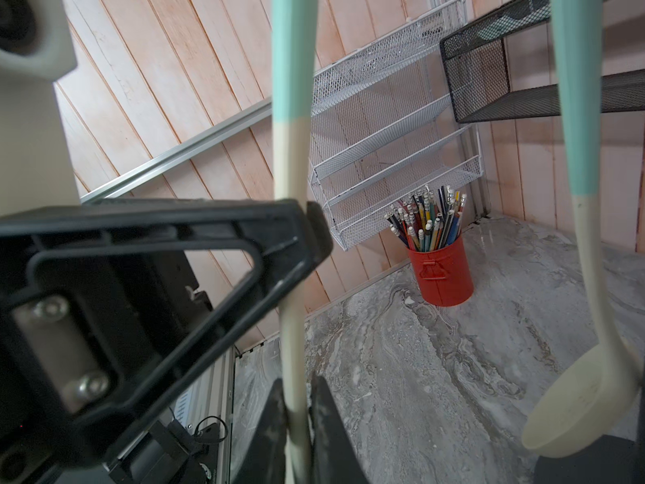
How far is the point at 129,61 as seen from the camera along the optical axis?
45.9 cm

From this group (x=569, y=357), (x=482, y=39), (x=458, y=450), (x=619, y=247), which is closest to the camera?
(x=458, y=450)

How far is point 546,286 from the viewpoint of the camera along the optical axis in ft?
1.539

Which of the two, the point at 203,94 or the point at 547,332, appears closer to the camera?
the point at 547,332

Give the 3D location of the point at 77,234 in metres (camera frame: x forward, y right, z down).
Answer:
(0.055, -0.054, -0.002)

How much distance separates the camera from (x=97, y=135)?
47.8 cm

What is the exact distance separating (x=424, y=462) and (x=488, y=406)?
105 millimetres

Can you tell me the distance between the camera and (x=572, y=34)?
11.3cm

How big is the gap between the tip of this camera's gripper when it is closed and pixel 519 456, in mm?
352

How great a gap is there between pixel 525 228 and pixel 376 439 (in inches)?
19.51

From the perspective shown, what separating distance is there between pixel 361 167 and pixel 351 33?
0.245m

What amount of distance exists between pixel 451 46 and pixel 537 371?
45.6 centimetres

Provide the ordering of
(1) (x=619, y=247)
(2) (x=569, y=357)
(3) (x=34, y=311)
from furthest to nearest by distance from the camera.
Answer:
(1) (x=619, y=247), (2) (x=569, y=357), (3) (x=34, y=311)

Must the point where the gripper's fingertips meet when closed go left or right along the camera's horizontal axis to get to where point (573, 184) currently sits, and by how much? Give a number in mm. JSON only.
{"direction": "right", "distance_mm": 127}

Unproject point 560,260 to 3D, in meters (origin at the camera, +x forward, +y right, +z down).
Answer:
(0.501, 0.407, 0.030)

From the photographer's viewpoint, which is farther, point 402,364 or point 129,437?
point 402,364

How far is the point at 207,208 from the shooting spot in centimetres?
5.5

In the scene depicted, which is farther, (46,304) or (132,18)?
(132,18)

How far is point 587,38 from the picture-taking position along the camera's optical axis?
11.2cm

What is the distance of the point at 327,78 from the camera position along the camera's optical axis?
0.478 m

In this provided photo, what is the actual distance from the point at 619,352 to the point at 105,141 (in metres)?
0.709

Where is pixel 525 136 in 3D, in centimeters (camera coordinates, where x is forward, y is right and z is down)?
(56.9, 39.9, -19.6)

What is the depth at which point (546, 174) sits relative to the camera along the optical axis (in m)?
0.565

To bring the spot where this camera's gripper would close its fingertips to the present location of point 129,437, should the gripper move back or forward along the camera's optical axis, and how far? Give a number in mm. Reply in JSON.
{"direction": "back", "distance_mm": 30}

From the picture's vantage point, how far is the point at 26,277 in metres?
0.055

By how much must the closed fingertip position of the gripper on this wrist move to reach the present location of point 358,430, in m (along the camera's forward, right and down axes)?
(0.300, 0.057, 0.202)

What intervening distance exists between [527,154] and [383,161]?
0.282 m
